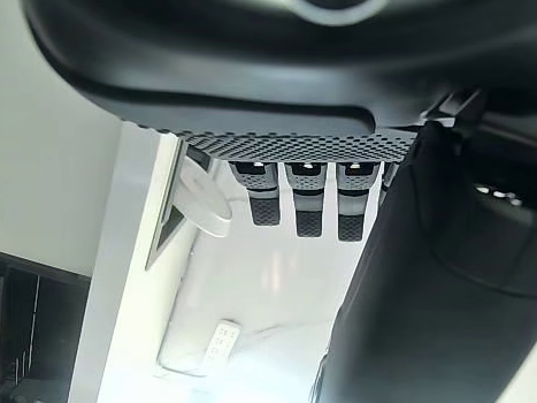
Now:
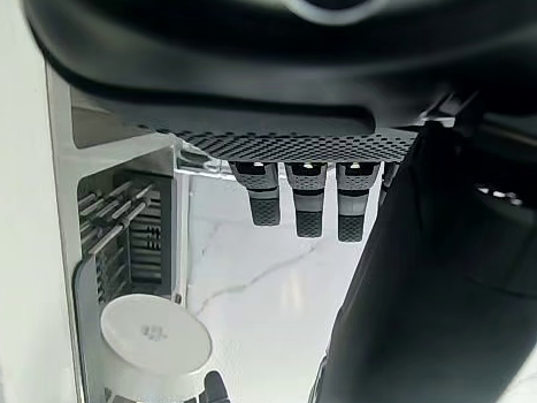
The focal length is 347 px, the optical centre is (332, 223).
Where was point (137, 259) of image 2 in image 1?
hidden
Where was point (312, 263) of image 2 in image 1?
hidden
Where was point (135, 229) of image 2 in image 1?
hidden
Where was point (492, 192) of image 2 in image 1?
on the gripper
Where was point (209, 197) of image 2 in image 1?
hidden
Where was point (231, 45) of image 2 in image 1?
on the gripper
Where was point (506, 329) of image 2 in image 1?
on the gripper
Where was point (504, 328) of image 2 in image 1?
on the gripper
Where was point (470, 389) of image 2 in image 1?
on the gripper
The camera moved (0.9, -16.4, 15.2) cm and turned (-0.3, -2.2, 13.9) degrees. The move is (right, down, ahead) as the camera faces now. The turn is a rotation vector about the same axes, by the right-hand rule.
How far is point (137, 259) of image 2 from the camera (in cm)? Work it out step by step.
In image 1: hidden, so can't triangulate
Depth by eye ≈ 55.9 cm
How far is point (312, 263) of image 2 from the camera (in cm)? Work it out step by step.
In image 1: hidden, so can't triangulate
Depth by eye ≈ 79.8 cm
